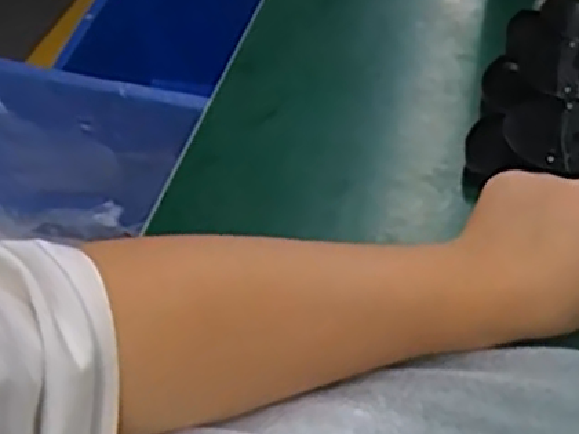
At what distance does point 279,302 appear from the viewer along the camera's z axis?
36.4 cm

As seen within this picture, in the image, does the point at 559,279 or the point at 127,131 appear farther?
the point at 127,131

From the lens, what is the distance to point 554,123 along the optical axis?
1.550ft

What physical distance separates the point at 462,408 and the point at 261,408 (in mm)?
88

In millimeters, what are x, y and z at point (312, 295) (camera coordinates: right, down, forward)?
(10, 34, 368)

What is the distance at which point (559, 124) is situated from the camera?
1.544ft

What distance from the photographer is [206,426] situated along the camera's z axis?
36.9cm

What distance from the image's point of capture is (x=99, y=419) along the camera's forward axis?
33.4 centimetres

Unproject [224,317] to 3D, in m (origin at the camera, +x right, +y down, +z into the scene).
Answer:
(-0.028, 0.042, 0.358)

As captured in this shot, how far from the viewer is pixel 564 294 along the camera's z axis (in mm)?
386

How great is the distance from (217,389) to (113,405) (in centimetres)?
4.6

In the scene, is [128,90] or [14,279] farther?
[128,90]

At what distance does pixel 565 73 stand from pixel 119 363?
0.337 meters

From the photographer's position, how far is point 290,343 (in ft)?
1.211

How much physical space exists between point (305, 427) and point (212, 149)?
0.210 meters

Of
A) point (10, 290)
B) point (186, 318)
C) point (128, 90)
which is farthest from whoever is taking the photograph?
point (128, 90)

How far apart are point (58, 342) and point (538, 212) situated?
0.221 m

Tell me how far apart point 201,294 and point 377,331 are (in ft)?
0.267

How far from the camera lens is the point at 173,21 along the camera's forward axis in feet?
4.546

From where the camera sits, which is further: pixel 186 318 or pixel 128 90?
pixel 128 90

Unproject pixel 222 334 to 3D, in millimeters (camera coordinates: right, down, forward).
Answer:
(-28, 49, 359)

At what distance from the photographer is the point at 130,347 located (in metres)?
0.346

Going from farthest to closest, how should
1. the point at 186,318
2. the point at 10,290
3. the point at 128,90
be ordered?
1. the point at 128,90
2. the point at 186,318
3. the point at 10,290
